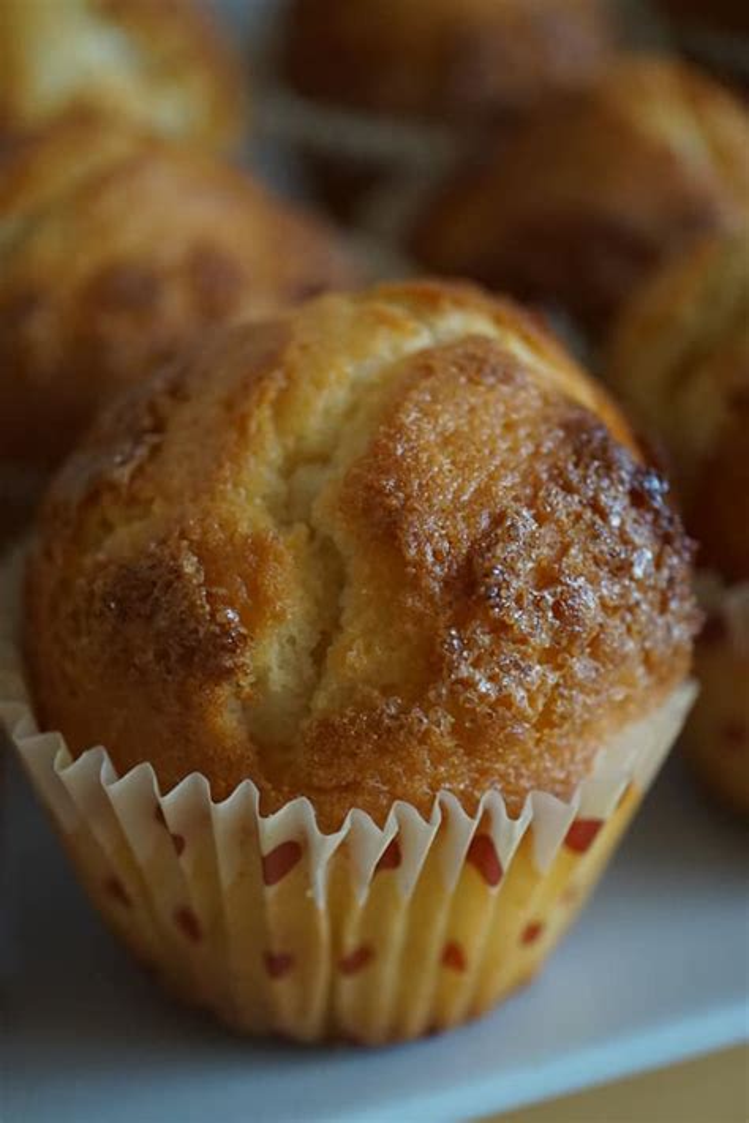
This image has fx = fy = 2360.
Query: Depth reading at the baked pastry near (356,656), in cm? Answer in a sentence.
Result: The baked pastry near (356,656) sits about 21.8 cm away.
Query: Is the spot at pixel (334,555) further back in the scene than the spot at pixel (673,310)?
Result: no
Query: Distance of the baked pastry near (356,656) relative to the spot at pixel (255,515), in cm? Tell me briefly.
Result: Straight line: 1.8 cm.
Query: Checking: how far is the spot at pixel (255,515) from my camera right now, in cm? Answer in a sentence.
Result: It's 22.4 cm away.
